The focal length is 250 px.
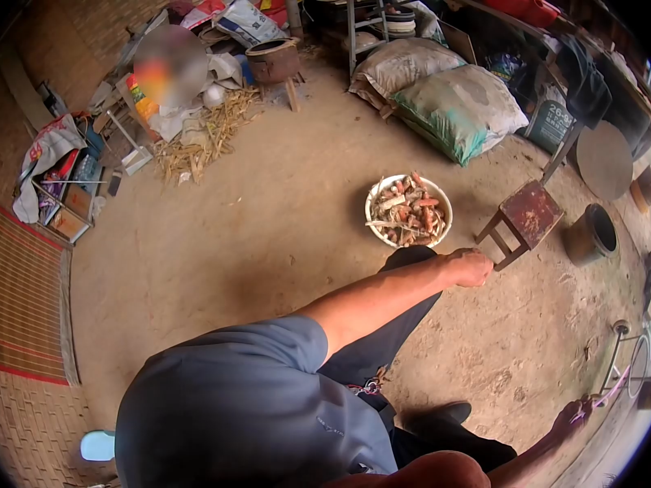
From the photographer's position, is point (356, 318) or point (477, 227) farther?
point (477, 227)

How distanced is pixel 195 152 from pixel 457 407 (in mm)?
1939

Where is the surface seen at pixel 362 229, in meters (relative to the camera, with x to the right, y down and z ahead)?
(0.156, -0.059, 1.050)

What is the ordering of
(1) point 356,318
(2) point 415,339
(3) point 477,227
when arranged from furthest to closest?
(3) point 477,227
(2) point 415,339
(1) point 356,318

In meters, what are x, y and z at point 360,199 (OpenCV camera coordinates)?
(0.163, -0.206, 1.140)

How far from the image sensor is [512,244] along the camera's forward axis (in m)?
0.93

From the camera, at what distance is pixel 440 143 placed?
1.09 m

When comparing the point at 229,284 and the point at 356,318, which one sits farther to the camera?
the point at 229,284

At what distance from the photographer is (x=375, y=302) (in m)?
0.37

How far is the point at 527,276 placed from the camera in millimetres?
846

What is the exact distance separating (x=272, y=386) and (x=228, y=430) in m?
0.06

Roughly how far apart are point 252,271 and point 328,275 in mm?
333

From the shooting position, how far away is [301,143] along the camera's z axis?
1.33 m

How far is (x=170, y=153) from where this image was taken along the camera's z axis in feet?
4.72

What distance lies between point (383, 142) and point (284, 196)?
61.7cm

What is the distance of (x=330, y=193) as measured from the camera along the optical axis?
116.0cm

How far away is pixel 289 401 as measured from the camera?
205mm

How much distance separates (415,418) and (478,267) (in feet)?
2.15

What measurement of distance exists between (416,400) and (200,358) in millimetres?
890

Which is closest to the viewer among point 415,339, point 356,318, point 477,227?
point 356,318

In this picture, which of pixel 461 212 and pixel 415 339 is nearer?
pixel 415 339

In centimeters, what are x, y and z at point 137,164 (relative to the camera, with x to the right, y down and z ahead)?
(-146.3, -63.4, 147.9)

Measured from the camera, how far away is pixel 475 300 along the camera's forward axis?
34.03 inches
